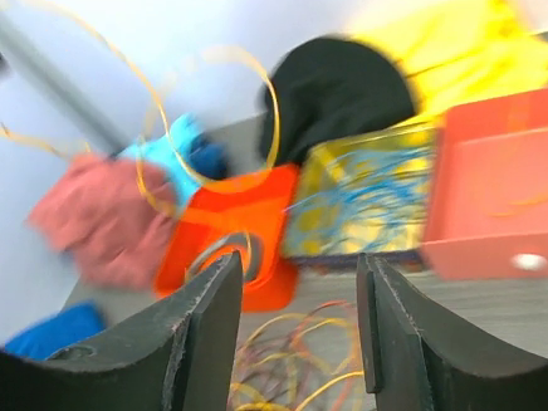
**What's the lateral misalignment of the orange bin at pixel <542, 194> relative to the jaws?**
0.24 m to the right.

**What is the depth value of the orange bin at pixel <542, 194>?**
0.50 m.

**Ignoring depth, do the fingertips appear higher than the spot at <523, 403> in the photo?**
Yes.

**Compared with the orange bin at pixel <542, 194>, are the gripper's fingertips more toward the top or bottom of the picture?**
Bottom.

